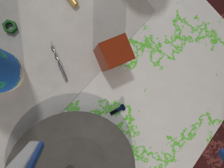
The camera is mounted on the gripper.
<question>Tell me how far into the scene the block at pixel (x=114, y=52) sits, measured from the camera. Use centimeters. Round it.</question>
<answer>21 cm</answer>
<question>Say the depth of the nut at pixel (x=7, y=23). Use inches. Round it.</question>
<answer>9 in</answer>
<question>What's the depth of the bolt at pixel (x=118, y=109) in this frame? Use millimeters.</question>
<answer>262 mm</answer>
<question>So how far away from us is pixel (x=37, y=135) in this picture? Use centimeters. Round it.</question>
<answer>23 cm</answer>
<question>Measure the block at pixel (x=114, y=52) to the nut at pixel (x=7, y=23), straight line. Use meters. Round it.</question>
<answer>0.15 m</answer>
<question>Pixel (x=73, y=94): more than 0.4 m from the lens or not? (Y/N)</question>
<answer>N</answer>
